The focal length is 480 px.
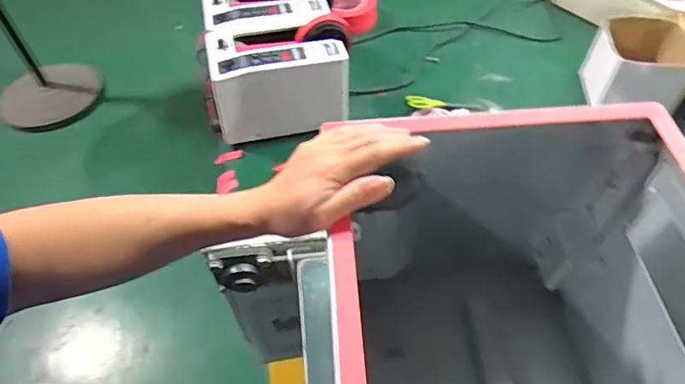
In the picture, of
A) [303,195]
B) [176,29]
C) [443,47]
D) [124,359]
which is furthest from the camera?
[176,29]

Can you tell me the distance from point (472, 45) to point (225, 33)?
526 millimetres

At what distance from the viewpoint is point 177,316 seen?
4.710 feet

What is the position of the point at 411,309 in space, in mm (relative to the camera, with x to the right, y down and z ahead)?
(89, 149, 617)

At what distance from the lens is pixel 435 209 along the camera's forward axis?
0.559 m

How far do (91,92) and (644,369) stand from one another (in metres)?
2.149

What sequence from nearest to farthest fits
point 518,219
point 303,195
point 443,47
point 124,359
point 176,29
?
point 303,195
point 518,219
point 443,47
point 124,359
point 176,29

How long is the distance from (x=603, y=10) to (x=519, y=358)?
0.807 m

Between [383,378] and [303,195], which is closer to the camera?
[303,195]

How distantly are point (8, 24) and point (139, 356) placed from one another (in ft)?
5.095

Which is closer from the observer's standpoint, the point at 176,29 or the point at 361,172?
the point at 361,172

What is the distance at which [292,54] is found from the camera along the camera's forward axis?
2.506 ft

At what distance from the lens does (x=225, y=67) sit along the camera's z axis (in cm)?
73.7

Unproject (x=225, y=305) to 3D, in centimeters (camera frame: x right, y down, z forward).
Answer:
(-34.8, 33.8, 144.7)

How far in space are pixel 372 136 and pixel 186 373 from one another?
4.315 ft

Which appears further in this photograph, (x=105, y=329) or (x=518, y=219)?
(x=105, y=329)

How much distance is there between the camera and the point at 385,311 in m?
0.613

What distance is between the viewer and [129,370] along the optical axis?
1.318m

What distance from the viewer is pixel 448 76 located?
38.29 inches

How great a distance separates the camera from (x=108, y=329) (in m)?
1.425

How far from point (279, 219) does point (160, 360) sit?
1285 mm

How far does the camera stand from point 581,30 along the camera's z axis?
1.063 m

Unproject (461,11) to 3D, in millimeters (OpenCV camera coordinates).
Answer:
(288, -437, 1157)
